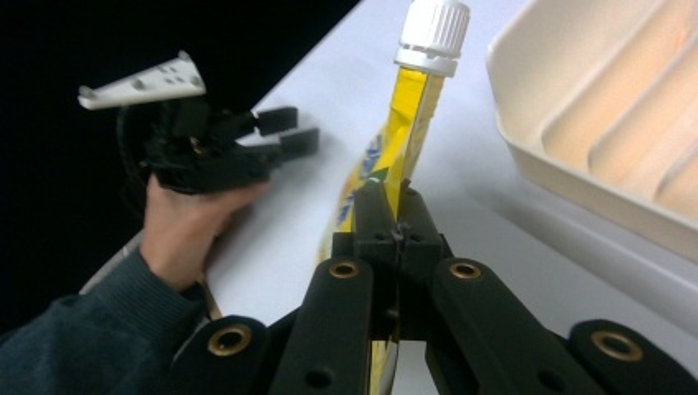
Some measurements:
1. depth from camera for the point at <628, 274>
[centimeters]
18.9 centimeters
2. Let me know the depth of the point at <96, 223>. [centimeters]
121.2 centimeters
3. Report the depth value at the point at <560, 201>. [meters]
0.222 meters
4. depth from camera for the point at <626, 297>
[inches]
7.3 inches
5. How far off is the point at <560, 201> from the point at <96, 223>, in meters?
1.404 meters
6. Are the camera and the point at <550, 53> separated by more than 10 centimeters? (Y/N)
Y
